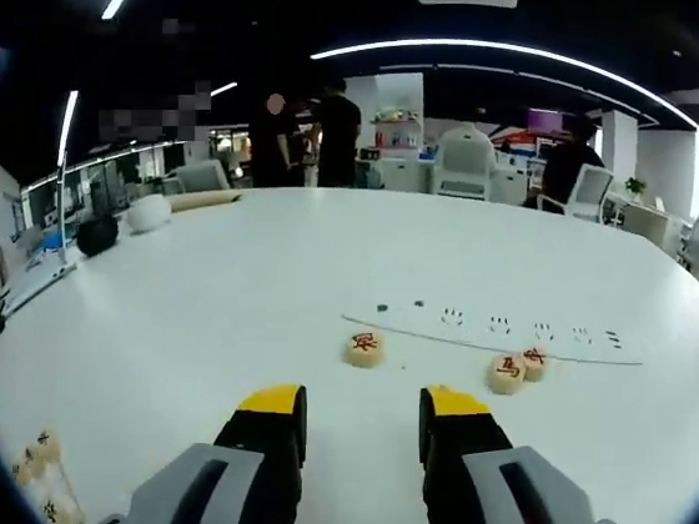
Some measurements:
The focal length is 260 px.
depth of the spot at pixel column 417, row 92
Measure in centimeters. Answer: Estimated at 315.5 centimeters.
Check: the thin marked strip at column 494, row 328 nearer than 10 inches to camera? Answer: Yes.
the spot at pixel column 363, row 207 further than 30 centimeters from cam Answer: Yes.
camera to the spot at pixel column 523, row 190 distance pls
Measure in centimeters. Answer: It's about 222.3 centimeters away.
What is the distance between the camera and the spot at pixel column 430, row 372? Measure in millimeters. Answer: Somewhere near 158 millimeters.
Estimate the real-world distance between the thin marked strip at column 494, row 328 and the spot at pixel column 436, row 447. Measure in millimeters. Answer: Around 154 millimeters, point to point.
